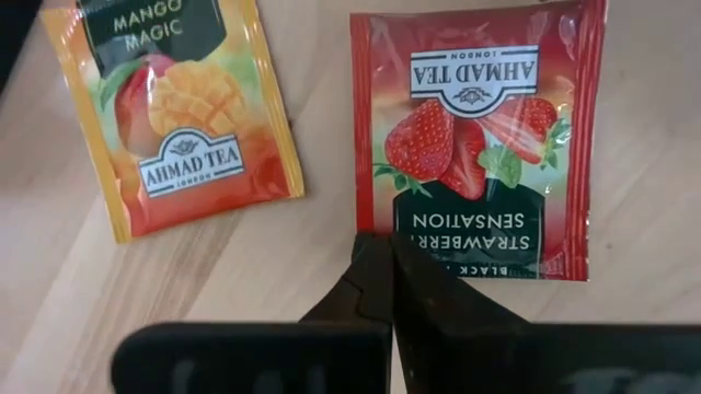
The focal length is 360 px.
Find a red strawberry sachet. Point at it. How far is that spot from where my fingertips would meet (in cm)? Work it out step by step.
Where the fingertips would meet: pixel (382, 255), depth ≈ 10.9 cm
Red strawberry sachet: pixel (475, 80), depth ≈ 9.7 cm
Forward = object depth - fingertip depth = 9.7 - 10.9 = -1.2 cm
Right of the fingertips ≈ 2.4 cm
Down from the fingertips ≈ -5.0 cm
Distance = √(forward² + right² + down²) = √((-1.2)² + 2.4² + (-5.0)²) = 5.7 cm
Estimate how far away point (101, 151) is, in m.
0.11
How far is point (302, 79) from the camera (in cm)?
10.8
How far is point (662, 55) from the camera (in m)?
0.10
